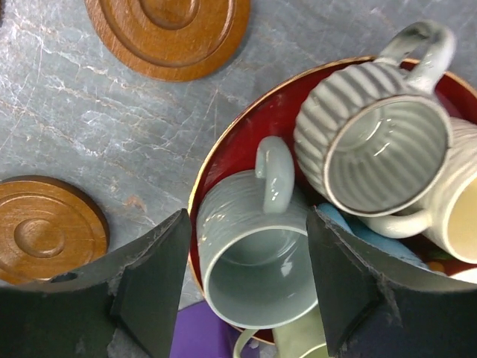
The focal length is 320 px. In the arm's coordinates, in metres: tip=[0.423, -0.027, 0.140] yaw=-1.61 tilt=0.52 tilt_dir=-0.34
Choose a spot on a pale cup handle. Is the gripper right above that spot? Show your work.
Pale cup handle: at (273, 159)
Where the gripper would land: (225, 144)
Error right in the image ~ 0.027 m
Error up in the image ~ 0.004 m
Image right, in the arm's axes = (cos(yaw), sin(yaw)) = (cos(-1.61), sin(-1.61)) = (-0.039, -0.999)
Image up, in the arm's axes = (-sin(yaw), cos(yaw)) = (0.999, -0.039)
Move = error right * image right + error up * image up = 0.027 * (-0.039, -0.999) + 0.004 * (0.999, -0.039) = (0.003, -0.027) m
Goal = tip + move = (0.423, -0.027) + (0.003, -0.027) = (0.426, -0.054) m
Distance to move = sqrt(0.003**2 + (-0.027)**2) = 0.027 m
Lined up (within 0.02 m)? 0.027 >= 0.02, so no
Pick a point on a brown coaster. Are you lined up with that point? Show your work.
Brown coaster: at (35, 223)
Where the gripper would land: (225, 144)
Error right in the image ~ -0.162 m
Error up in the image ~ -0.063 m
Image right, in the arm's axes = (cos(yaw), sin(yaw)) = (cos(-1.61), sin(-1.61)) = (-0.039, -0.999)
Image up, in the arm's axes = (-sin(yaw), cos(yaw)) = (0.999, -0.039)
Move = error right * image right + error up * image up = -0.162 * (-0.039, -0.999) + (-0.063) * (0.999, -0.039) = (-0.057, 0.164) m
Goal = tip + move = (0.423, -0.027) + (-0.057, 0.164) = (0.366, 0.137) m
Distance to move = sqrt((-0.057)**2 + 0.164**2) = 0.174 m
Lined up (within 0.02 m)? 0.174 >= 0.02, so no
